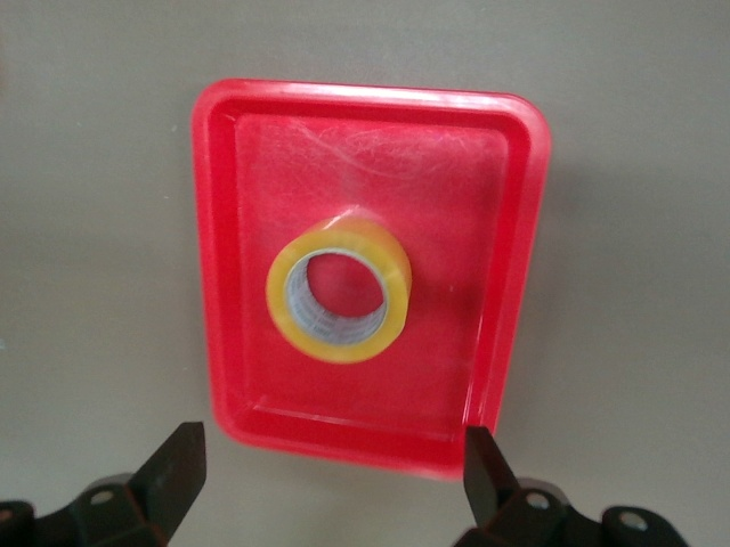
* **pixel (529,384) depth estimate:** 39.6 centimeters
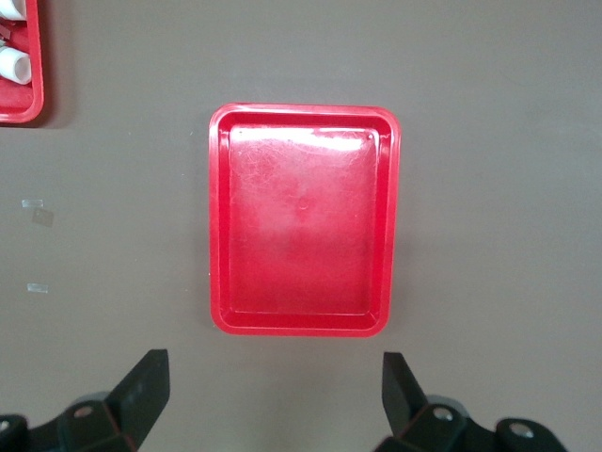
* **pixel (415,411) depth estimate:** 11.2 centimeters
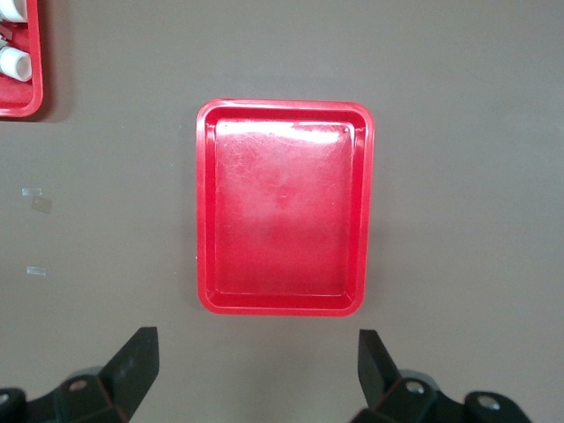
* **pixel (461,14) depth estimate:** 51.2 centimeters
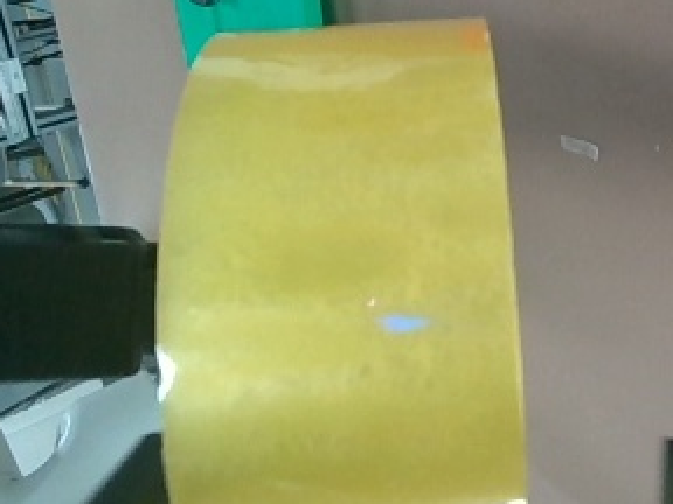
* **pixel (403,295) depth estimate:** 12.0 centimeters
